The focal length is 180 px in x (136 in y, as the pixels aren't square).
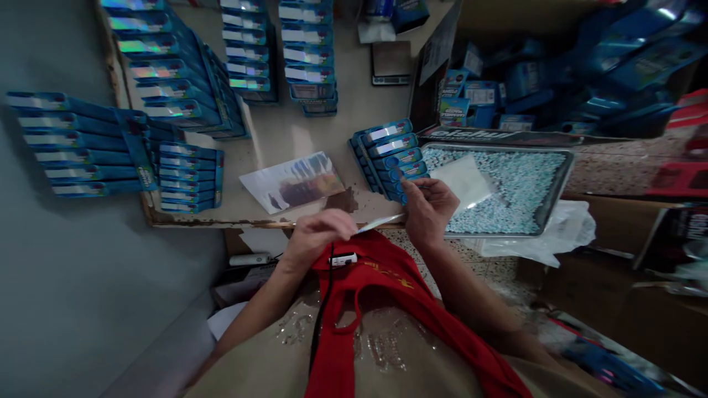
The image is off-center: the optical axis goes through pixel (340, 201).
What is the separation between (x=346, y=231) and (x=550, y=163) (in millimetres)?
774

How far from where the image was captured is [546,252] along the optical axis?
0.853 m

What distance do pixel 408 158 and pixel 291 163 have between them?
1.018 feet

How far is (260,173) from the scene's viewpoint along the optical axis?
1.571 feet

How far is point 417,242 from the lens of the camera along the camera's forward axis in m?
0.259

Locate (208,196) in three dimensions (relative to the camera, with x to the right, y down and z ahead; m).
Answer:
(-0.348, -0.018, 0.468)

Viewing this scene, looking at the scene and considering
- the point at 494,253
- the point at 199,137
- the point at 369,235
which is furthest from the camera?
the point at 494,253

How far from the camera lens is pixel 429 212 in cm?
24.5

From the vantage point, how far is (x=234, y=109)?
0.410 m

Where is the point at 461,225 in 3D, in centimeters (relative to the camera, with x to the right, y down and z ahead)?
(41.9, 11.2, 61.2)

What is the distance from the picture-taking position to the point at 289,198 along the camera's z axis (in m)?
0.534

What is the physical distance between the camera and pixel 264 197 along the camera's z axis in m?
0.510

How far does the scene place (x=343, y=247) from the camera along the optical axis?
0.554m

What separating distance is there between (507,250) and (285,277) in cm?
111.9

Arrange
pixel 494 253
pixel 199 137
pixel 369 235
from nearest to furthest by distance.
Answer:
pixel 199 137
pixel 369 235
pixel 494 253

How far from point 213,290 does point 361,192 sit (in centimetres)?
93.7

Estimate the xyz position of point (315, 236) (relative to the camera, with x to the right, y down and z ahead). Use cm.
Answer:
(-3.4, 6.5, 24.8)

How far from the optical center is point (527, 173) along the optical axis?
1.898 feet

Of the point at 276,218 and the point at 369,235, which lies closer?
the point at 276,218

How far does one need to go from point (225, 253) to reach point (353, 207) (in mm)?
857

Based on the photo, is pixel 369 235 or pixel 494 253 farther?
pixel 494 253

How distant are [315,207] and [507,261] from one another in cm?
225.7
